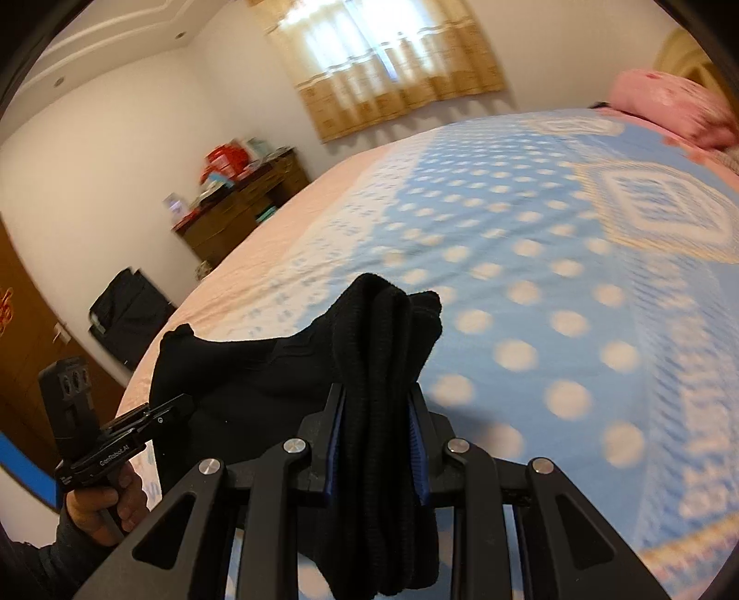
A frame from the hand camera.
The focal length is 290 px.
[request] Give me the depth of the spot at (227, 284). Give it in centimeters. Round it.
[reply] The camera sees the spot at (227, 284) at a depth of 61 centimeters.
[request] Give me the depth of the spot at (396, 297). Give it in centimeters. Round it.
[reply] The camera sees the spot at (396, 297) at a depth of 11 centimeters.
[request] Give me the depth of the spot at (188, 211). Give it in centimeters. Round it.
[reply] The camera sees the spot at (188, 211) at a depth of 176 centimeters.
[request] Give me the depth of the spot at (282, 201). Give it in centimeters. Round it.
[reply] The camera sees the spot at (282, 201) at a depth of 227 centimeters.
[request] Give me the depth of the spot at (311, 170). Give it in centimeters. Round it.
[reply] The camera sees the spot at (311, 170) at a depth of 237 centimeters.
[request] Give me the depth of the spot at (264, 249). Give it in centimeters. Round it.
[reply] The camera sees the spot at (264, 249) at a depth of 68 centimeters.
